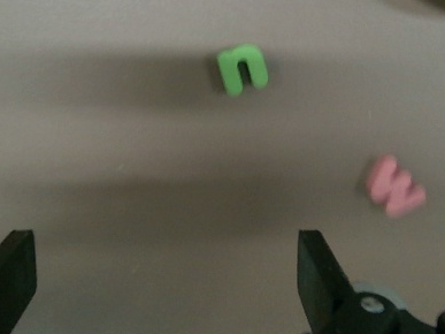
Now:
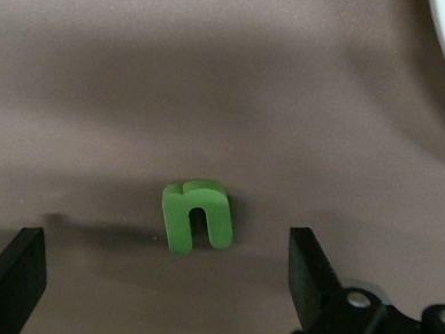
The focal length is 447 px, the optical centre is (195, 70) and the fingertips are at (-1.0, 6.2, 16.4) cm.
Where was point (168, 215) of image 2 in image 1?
[224, 65]
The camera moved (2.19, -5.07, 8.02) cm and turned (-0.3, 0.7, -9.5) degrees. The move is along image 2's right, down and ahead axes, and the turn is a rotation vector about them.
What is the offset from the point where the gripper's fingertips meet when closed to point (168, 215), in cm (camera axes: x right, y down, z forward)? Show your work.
In image 1: (224, 65)
Lens distortion: small
Without the rotation = (224, 65) rotated by (0.3, -0.7, 9.5) degrees = (219, 67)
Parallax in y = 67 - 215 = -148 px
Pixels from centre = 67 - 70 = -3 px
Depth = (focal length * move down - pixels from centre * move ahead) / parallax = (447 * (-5.07) - (-3) * 8.02) / (-148) = (-2266.29 - (-24.06)) / (-148) = -2242.23 / (-148) = 15.2 cm
Right of the camera = (x - centre x) * depth / focal length = (168 - 195) * 15.2 / 447 = -0.9 cm
Down from the camera = (y - centre y) * depth / focal length = (215 - 70) * 15.2 / 447 = 4.9 cm
From the fingertips = (right, down, depth) - fingertips = (-0.9, 4.9, 15.2) - (-1.0, 6.2, 16.4) = (0.1, -1.3, -1.2) cm
Between the fingers? maybe
